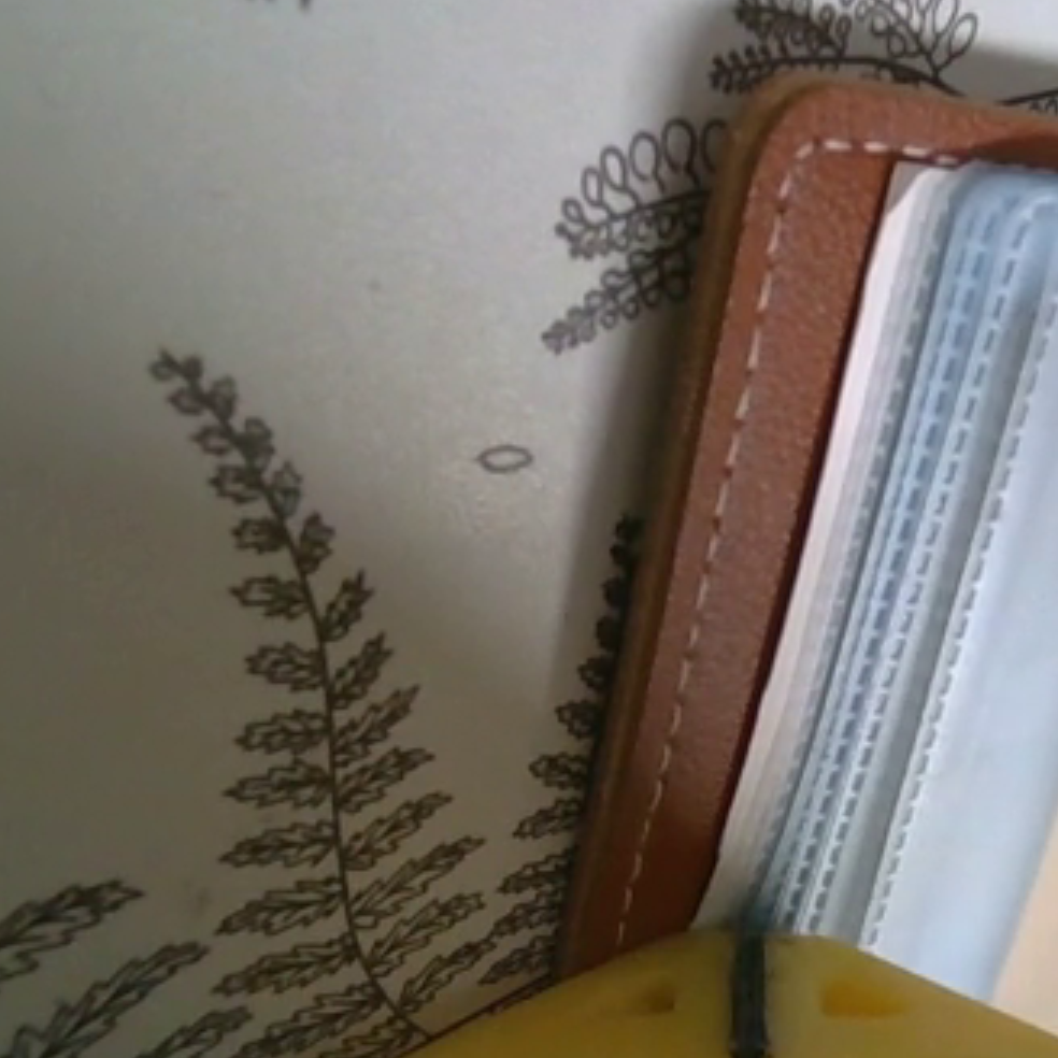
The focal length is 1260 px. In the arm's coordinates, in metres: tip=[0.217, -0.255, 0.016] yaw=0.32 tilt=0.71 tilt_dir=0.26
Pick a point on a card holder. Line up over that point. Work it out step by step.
Card holder: at (740, 472)
Spot straight below the gripper: (702, 959)
Error right in the picture: about 0.000 m
Error up in the picture: about 0.044 m
Picture right, in the arm's axes = (cos(yaw), sin(yaw)) = (cos(0.32), sin(0.32)) = (0.949, 0.315)
Picture up, in the arm's axes = (-sin(yaw), cos(yaw)) = (-0.315, 0.949)
Move = error right * picture right + error up * picture up = 0.000 * (0.949, 0.315) + 0.044 * (-0.315, 0.949) = (-0.014, 0.042) m
Target = tip + move = (0.217, -0.255) + (-0.014, 0.042) = (0.203, -0.213) m
Distance to move = sqrt((-0.014)^2 + 0.042^2) = 0.044 m
Already lined up (within 0.02 m)? 0.044 >= 0.02, so no
